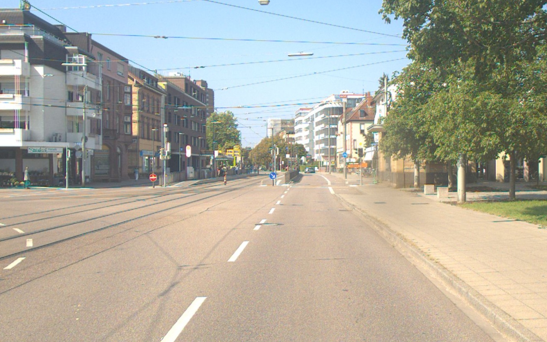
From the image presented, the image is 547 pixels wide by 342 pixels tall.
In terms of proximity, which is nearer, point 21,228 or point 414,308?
point 414,308

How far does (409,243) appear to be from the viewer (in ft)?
41.5

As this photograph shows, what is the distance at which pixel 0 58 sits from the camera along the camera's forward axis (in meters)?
58.9

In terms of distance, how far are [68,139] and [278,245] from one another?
5459 centimetres

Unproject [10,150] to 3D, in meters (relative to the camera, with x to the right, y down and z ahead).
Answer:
(-22.71, -1.72, 58.92)

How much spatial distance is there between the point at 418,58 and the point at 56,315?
11214mm

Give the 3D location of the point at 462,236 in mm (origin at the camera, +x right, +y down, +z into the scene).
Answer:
(3771, 1250, 13059)

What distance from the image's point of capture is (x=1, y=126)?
58.9 metres

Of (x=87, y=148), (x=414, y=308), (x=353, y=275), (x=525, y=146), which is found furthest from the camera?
(x=87, y=148)

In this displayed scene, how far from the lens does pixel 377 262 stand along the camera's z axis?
35.5 ft

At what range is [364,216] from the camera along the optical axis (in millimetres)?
21441

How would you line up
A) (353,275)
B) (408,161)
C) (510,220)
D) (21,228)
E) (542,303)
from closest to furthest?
(542,303) → (353,275) → (510,220) → (21,228) → (408,161)

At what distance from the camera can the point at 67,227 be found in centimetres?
1887

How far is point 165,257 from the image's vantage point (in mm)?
11724

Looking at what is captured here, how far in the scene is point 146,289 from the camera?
8572mm

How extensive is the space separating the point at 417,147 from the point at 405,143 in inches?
34.6

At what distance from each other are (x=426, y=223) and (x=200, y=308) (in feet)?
33.9

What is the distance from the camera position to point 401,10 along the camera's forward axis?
16.0m

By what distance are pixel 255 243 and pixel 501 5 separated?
7.13m

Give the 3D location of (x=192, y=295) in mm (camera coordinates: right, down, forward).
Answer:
(-959, 1415, 8013)

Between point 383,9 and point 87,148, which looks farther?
point 87,148

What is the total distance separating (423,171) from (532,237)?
3351 centimetres

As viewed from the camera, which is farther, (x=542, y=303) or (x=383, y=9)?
(x=383, y=9)
